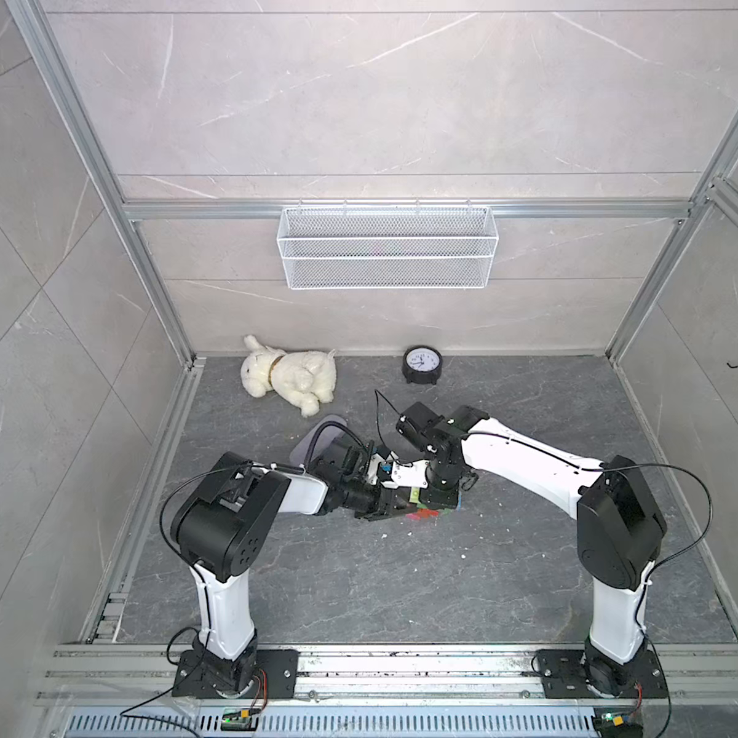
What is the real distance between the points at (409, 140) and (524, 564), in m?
0.840
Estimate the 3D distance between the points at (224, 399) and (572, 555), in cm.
86.8
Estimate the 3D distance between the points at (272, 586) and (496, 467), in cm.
51.1
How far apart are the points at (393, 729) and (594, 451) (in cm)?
70.0
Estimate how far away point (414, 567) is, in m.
0.867
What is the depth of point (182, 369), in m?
1.270
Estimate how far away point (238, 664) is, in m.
0.651
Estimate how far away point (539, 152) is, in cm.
86.0
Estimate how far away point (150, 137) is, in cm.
84.2
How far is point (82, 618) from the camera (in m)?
0.859
